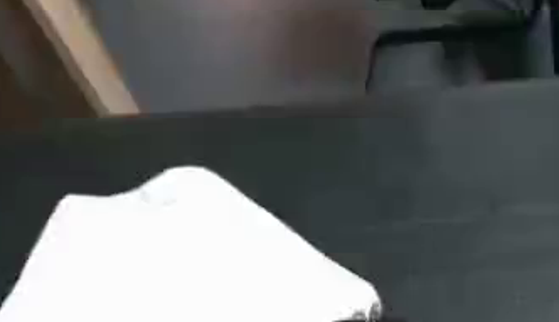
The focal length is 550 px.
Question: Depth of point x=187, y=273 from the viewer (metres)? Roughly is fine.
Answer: 0.27 metres

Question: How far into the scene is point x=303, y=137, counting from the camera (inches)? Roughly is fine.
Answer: 13 inches

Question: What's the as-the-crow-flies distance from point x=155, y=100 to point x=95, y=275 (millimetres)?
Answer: 1968 millimetres

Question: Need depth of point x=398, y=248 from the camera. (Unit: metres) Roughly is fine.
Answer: 0.25 metres

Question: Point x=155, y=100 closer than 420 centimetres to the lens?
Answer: yes

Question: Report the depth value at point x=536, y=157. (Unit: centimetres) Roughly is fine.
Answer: 26 centimetres

